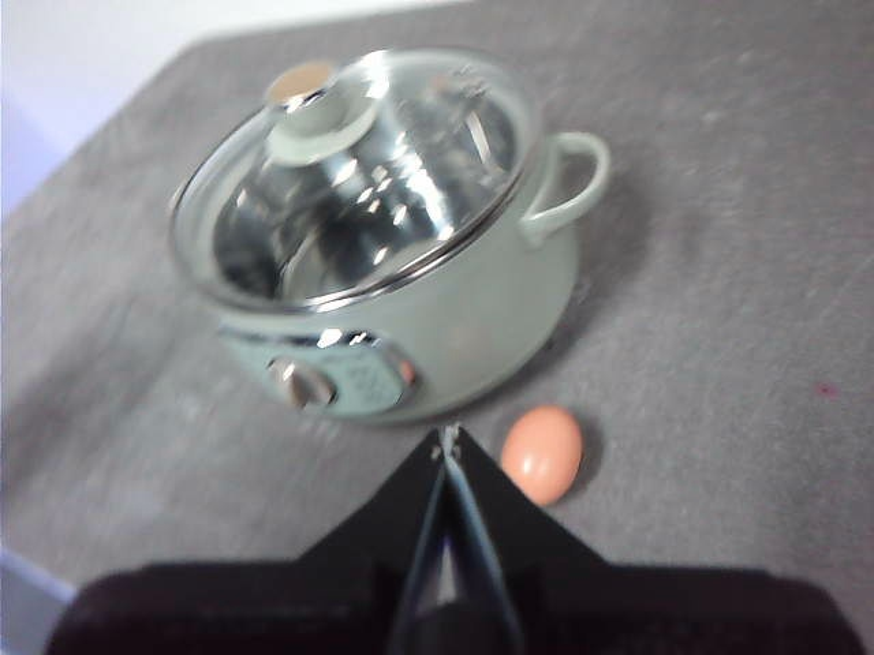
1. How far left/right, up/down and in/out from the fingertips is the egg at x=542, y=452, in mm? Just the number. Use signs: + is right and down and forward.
52, 112, 170
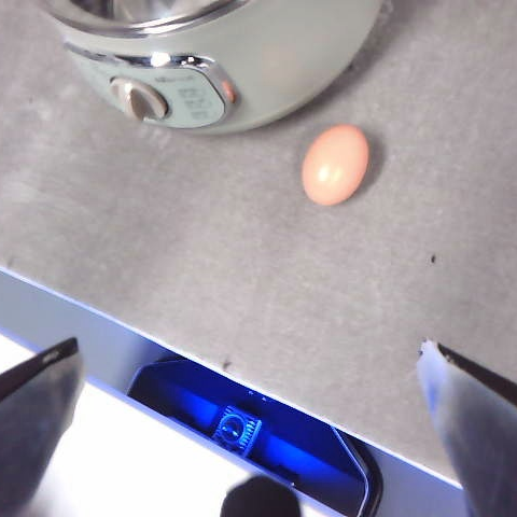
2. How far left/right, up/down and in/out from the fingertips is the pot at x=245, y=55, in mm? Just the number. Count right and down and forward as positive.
-4, -80, 199
